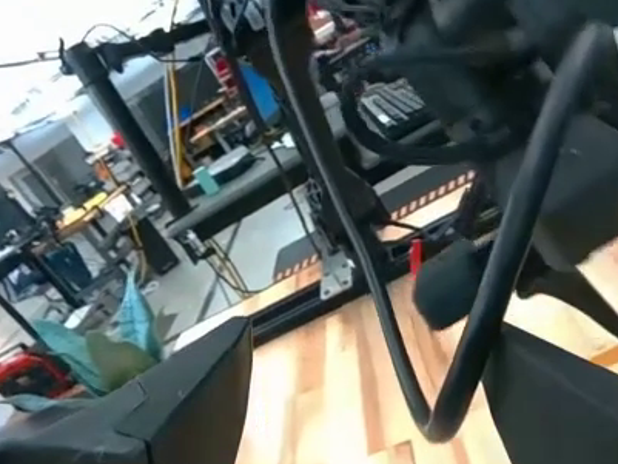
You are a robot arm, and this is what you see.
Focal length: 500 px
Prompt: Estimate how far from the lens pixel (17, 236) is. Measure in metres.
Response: roughly 4.001 metres

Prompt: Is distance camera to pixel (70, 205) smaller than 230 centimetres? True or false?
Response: false

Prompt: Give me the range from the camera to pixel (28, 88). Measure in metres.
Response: roughly 4.629 metres

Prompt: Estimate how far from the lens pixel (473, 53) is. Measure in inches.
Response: roughly 7.9 inches

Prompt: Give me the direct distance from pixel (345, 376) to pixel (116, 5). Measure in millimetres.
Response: roughly 4990 millimetres

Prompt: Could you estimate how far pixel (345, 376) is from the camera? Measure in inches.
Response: roughly 22.0 inches

